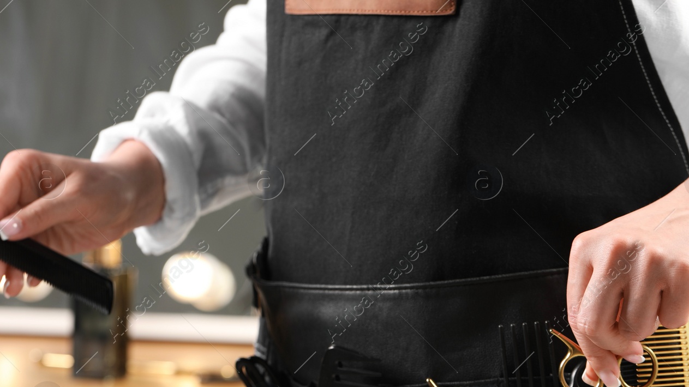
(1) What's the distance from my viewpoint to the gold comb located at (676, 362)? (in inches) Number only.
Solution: 28.8
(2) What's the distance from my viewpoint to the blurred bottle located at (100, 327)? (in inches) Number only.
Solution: 57.1
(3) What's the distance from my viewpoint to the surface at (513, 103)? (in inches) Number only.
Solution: 30.0
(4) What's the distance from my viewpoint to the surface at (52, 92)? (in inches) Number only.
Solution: 67.2
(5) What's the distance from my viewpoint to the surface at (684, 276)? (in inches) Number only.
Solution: 24.4
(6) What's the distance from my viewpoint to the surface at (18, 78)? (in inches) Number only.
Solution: 67.3
